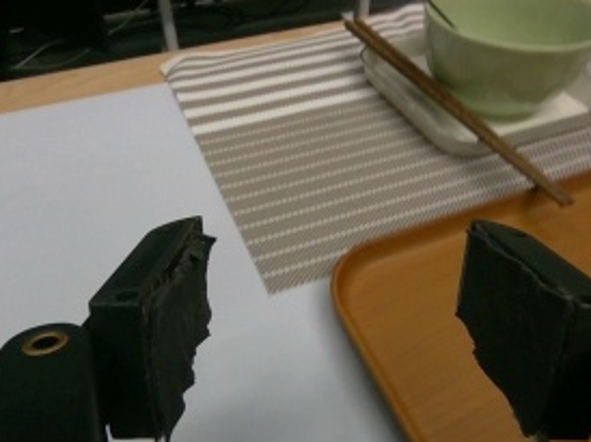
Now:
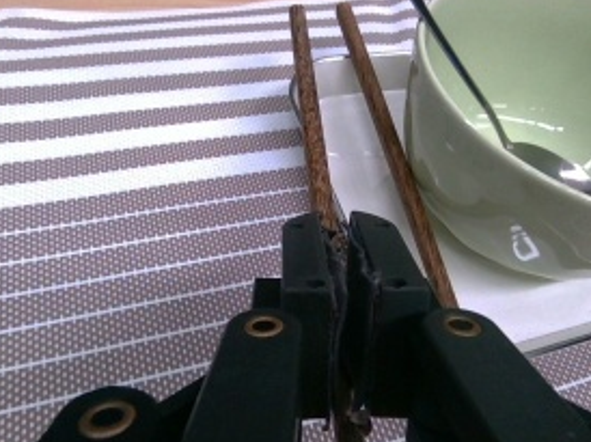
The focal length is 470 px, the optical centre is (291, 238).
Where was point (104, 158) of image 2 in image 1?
[272, 103]
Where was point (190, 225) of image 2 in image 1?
[328, 123]
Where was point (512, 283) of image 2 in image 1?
[499, 125]
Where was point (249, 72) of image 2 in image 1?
[330, 61]
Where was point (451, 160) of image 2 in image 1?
[453, 54]
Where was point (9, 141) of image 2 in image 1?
[222, 102]
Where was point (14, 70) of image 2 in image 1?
[206, 76]
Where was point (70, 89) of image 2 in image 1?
[239, 80]
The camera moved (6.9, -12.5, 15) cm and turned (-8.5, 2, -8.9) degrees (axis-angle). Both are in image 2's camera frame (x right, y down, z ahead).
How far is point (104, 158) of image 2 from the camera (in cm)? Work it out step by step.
Same point in image 1: (272, 103)
Lens distortion: small
Corrected for the turn = (272, 103) rotated by (8.5, -2, 8.9) degrees = (282, 21)
Disparity in x = 282 − 104 = 178 px
Pixels from centre = 282 − 291 = -9 px
Depth = (focal length × move right − pixels from centre × move ahead) ÷ disparity = (470 × 6.9 − (-9) × 15) ÷ 178 = (3243 − (-135)) ÷ 178 = 3378 ÷ 178 = 19.0 cm
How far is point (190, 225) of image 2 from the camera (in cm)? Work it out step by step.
Same point in image 1: (328, 123)
Lens distortion: small
Corrected for the turn = (328, 123) rotated by (8.5, -2, 8.9) degrees = (337, 53)
Disparity in y = 53 − 225 = -172 px
Pixels from centre = 53 − 238 = -185 px
Depth = (focal length × move down − pixels from centre × move ahead) ÷ disparity = (470 × (-12.5) − (-185) × 15) ÷ (-172) = (-5875 − (-2775)) ÷ (-172) = -3100 ÷ (-172) = 18.0 cm
